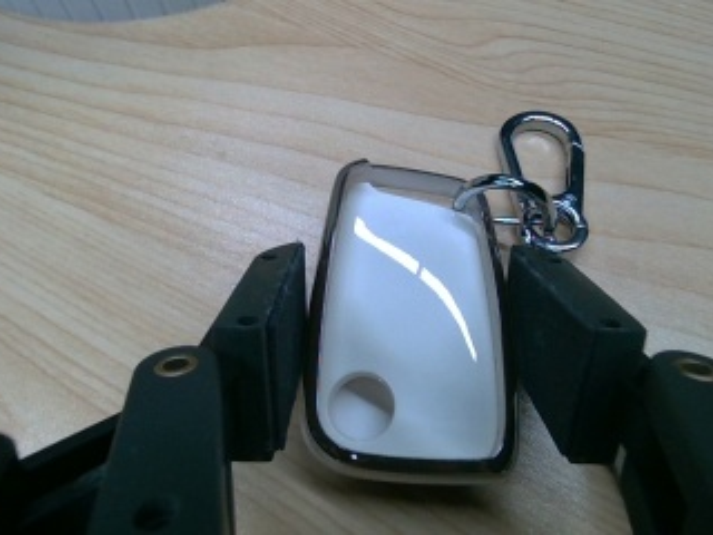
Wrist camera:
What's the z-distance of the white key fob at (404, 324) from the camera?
8.8 centimeters

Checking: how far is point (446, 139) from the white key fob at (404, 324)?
6.8 centimeters

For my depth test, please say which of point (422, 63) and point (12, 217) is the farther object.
point (422, 63)

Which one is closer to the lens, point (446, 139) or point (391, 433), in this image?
point (391, 433)

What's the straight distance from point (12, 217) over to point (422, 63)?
12.2 centimeters

